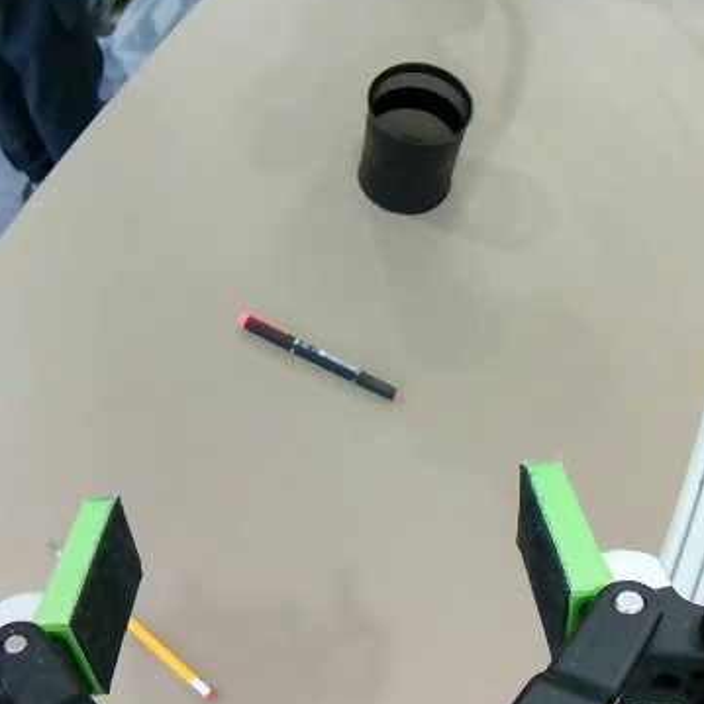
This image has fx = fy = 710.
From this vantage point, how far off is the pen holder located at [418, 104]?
Around 56.7 cm.
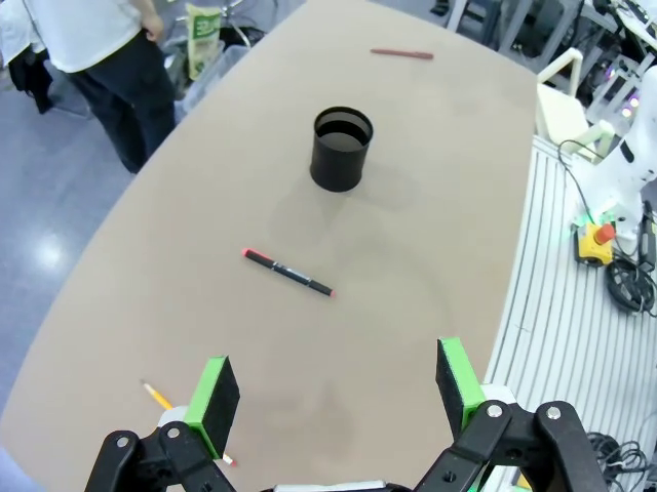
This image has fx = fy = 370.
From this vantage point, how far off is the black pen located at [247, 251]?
Around 49.9 cm.
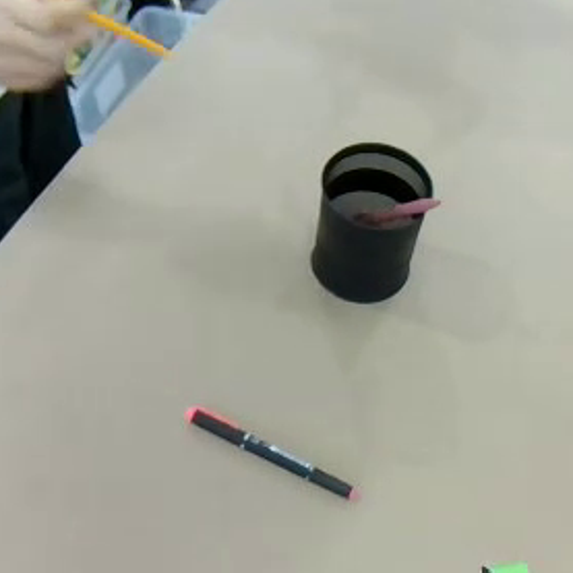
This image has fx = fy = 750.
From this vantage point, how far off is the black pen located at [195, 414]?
Around 54.8 cm.
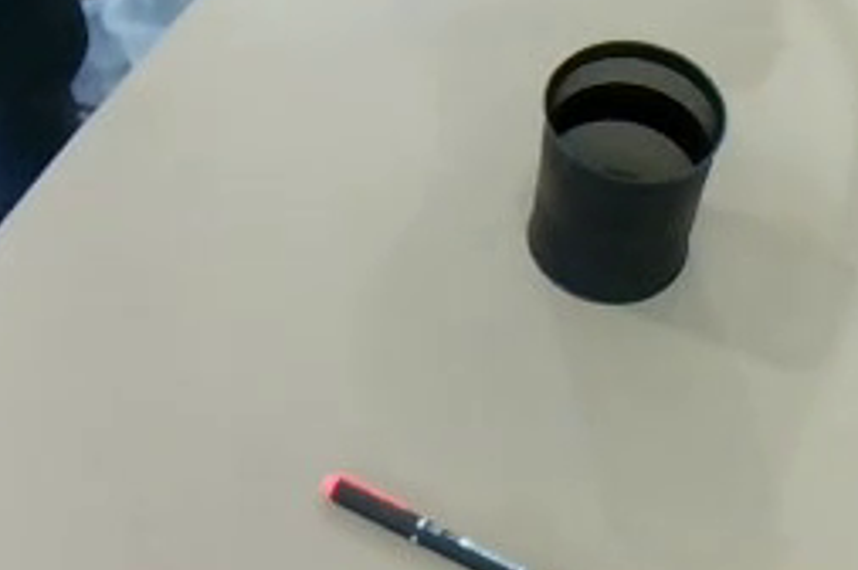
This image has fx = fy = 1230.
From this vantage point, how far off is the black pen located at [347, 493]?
Around 54.7 cm.
